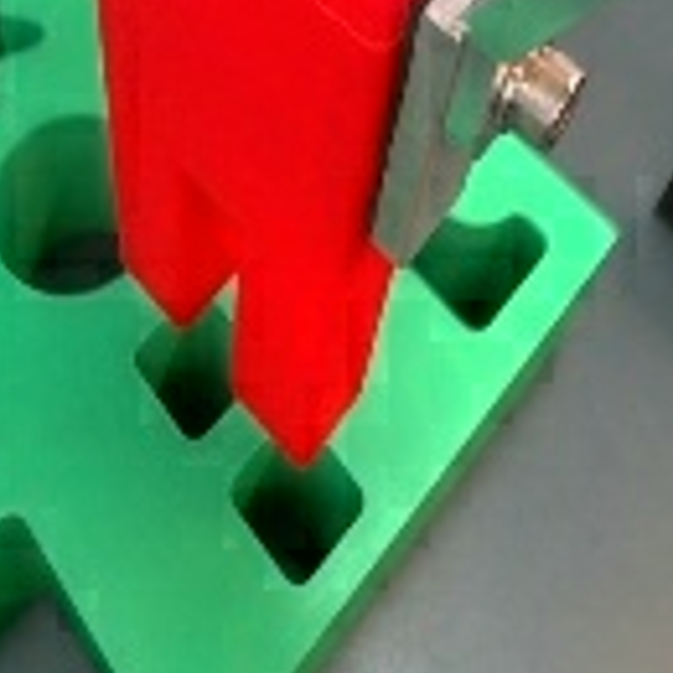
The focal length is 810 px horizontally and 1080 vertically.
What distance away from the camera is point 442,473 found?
0.747 feet

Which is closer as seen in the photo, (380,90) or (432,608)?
(380,90)

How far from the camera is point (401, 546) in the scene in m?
0.240

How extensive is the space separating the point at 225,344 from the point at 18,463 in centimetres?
6.8

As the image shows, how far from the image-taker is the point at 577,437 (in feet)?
0.962

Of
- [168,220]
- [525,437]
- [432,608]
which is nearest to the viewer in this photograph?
[168,220]

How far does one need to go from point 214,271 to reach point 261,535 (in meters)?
0.089

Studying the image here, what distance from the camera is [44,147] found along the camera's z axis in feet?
0.846

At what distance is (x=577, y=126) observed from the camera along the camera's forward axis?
0.349 metres

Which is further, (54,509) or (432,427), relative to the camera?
(432,427)

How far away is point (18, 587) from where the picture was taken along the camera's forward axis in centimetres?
23.1

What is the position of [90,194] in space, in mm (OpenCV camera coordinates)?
(-88, -38, 280)

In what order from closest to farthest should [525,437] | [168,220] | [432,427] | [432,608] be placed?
[168,220], [432,427], [432,608], [525,437]

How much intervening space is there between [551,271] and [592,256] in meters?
0.015

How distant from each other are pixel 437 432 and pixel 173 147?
0.107 m

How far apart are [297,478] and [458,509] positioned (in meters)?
0.059

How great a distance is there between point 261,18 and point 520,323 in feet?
0.487

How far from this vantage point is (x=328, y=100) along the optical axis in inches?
4.69

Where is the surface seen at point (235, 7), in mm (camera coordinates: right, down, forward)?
(-15, -38, 121)

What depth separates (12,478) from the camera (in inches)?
8.16

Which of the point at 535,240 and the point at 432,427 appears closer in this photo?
the point at 432,427

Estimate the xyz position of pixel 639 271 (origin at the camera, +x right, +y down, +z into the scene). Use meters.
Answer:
(0.112, -0.019, 0.324)

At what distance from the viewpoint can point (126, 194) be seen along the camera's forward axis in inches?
7.09
